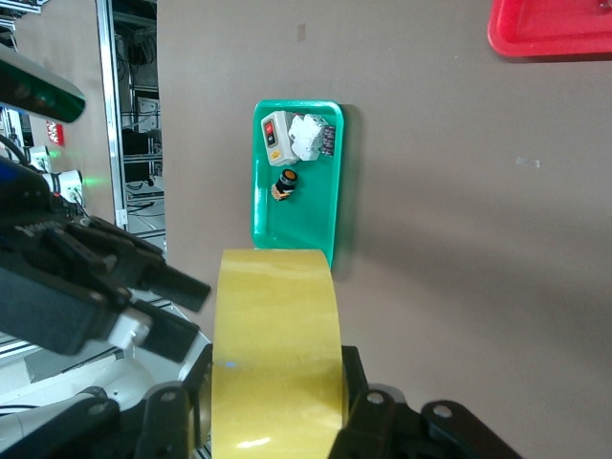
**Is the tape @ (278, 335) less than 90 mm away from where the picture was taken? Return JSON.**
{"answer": false}

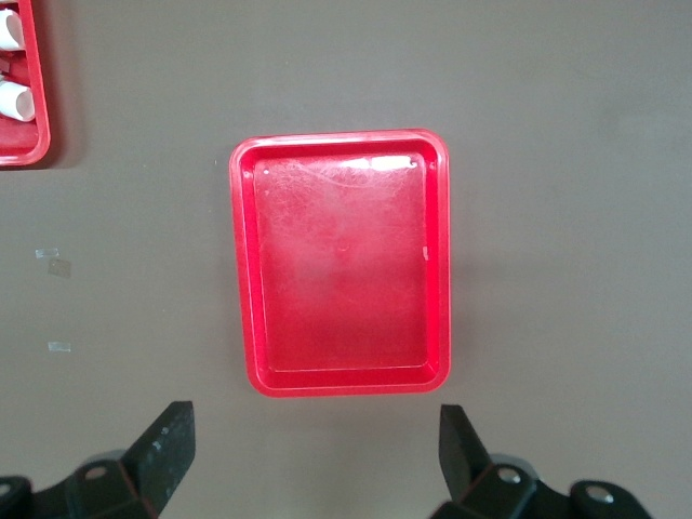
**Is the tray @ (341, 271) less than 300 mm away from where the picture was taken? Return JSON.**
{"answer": false}

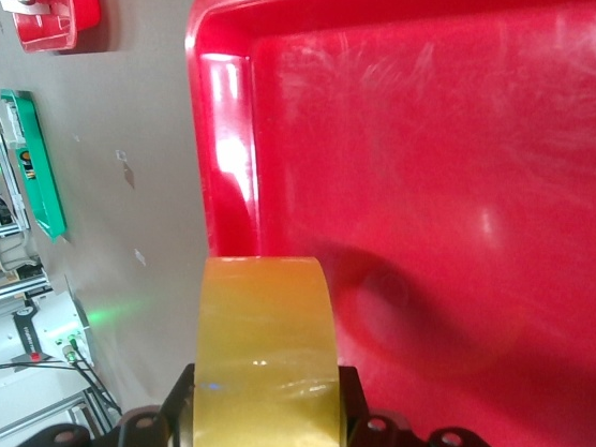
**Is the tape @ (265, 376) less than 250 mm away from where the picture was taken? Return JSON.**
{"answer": true}

